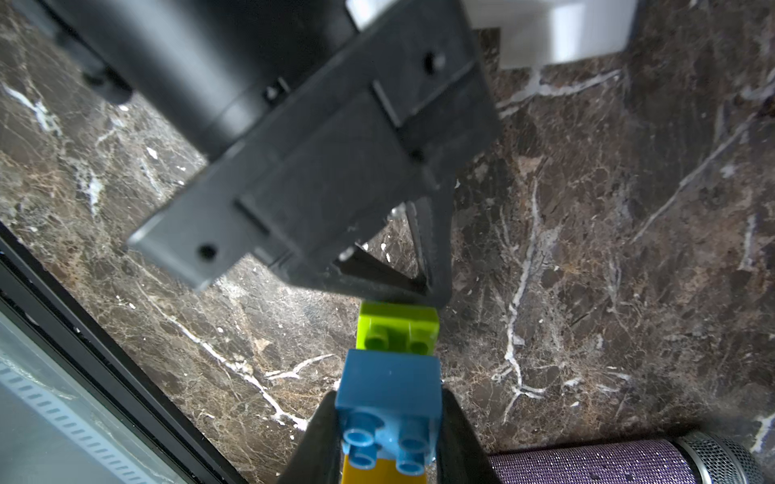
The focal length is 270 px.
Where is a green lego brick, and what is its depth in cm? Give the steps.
Position in the image: (399, 328)
Edge pixels: (357, 324), (438, 332)
Apparent size = √((438 - 357)² + (332 - 324)²) = 81 px
Real size ≈ 3.1 cm
Distance from the camera = focal length × real size / apparent size = 270 × 3.1 / 81 = 10.3 cm
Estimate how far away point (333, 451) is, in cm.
7.3
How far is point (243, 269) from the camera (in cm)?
20.9
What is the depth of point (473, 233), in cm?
19.3
